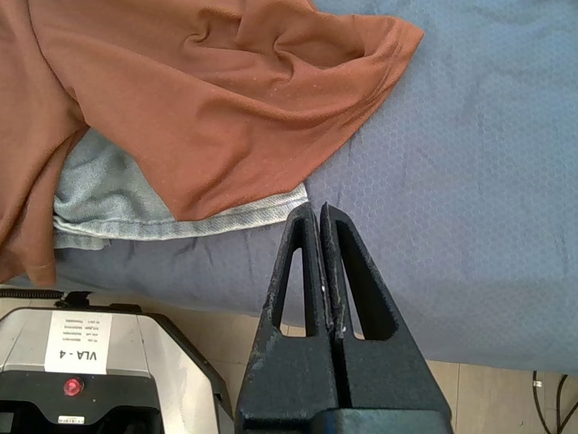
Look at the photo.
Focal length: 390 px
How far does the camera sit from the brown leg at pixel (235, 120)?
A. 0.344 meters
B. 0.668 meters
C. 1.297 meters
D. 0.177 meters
A
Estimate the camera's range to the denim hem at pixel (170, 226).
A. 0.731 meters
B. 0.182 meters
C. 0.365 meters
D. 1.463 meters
C
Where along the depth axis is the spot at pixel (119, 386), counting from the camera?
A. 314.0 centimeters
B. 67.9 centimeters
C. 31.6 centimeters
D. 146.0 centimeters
B
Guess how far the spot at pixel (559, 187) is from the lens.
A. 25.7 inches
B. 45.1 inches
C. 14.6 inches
C
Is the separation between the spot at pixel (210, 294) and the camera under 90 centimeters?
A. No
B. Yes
B
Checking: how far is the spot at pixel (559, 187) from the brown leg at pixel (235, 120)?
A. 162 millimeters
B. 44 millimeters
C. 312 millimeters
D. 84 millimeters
C
